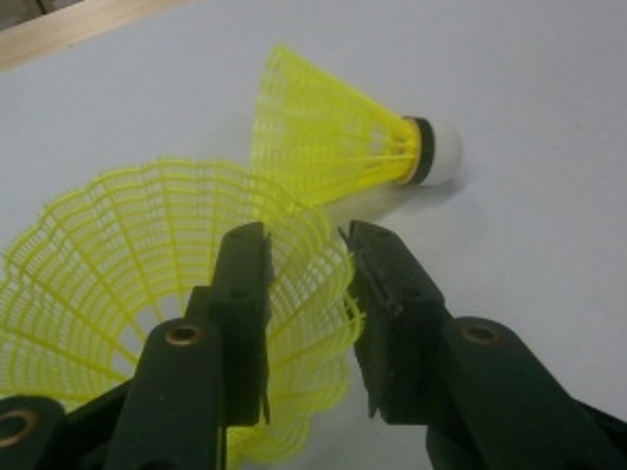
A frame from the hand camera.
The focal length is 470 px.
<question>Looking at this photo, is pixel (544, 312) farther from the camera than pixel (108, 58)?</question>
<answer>no</answer>
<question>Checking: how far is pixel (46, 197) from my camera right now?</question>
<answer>198 millimeters</answer>
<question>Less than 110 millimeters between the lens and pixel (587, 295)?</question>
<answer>no</answer>
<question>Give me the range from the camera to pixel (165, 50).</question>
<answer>262 millimeters</answer>
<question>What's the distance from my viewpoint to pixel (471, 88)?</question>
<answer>234 millimeters</answer>
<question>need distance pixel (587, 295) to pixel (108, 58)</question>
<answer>263 millimeters</answer>
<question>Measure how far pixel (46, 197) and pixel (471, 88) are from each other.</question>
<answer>208 millimeters</answer>
